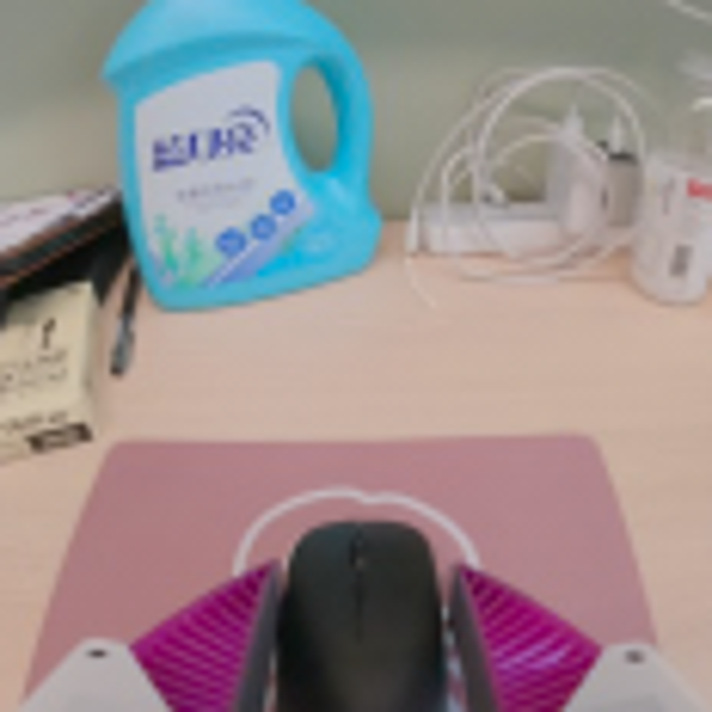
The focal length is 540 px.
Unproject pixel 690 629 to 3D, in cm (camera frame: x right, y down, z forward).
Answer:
(14.0, 11.3, 16.9)

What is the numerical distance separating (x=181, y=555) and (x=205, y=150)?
0.234m

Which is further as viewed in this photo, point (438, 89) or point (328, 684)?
point (438, 89)

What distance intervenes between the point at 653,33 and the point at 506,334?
30.5 cm

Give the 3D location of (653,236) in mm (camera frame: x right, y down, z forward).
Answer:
(208, -85, 329)

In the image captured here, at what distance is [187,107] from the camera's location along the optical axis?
29.0cm

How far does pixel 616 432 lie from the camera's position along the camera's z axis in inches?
10.27

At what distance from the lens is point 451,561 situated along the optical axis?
21.1 centimetres

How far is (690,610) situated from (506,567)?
8.7cm

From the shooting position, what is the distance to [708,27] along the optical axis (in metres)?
0.324

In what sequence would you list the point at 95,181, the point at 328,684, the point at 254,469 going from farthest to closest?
the point at 95,181 > the point at 254,469 > the point at 328,684

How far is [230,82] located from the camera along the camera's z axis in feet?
0.941

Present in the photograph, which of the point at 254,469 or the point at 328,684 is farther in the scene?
the point at 254,469

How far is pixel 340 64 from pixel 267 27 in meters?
0.061

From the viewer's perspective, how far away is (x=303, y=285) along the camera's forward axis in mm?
385

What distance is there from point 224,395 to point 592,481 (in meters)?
0.205

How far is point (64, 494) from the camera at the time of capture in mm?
248

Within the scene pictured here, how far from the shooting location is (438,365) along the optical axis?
0.314 m

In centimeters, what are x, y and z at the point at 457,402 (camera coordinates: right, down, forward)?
(5.5, 2.5, 28.9)

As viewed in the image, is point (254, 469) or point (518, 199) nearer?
point (254, 469)

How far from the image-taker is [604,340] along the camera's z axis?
32.3 cm

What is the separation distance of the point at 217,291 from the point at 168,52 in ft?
0.552

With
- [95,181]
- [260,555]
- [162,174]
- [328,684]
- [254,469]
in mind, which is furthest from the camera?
[95,181]
